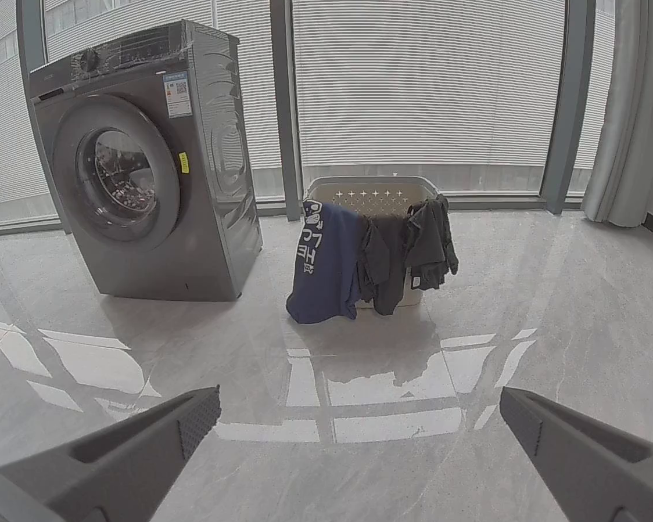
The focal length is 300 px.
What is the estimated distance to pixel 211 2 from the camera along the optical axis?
107.4 cm

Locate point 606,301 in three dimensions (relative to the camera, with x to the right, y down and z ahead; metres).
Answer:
(1.006, 0.167, 0.827)

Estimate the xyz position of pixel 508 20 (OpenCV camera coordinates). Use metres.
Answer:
(0.882, -1.191, 1.063)

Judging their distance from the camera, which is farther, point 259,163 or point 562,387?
point 259,163

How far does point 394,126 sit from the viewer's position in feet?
4.617

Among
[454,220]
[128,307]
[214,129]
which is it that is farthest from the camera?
[454,220]

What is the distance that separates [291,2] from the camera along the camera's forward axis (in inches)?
42.88

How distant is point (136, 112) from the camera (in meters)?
0.634

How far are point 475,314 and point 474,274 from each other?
0.225 metres

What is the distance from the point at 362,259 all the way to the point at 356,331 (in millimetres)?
231

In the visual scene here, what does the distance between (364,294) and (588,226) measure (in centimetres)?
143.6

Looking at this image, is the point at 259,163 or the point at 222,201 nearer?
the point at 222,201

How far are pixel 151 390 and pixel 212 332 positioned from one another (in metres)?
0.247

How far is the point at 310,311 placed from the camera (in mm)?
882

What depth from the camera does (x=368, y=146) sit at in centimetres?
146.8

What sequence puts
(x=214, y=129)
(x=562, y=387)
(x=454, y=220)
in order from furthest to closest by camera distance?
(x=454, y=220), (x=214, y=129), (x=562, y=387)

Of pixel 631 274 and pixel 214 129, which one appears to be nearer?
pixel 214 129

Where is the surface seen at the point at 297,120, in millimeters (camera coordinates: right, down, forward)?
(-151, -686, 1392)

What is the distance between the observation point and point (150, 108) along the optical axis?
2.179 ft

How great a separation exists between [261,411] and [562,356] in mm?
811

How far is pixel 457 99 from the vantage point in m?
1.309

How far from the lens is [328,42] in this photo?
1200mm

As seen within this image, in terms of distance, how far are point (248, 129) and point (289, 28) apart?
52.0 centimetres
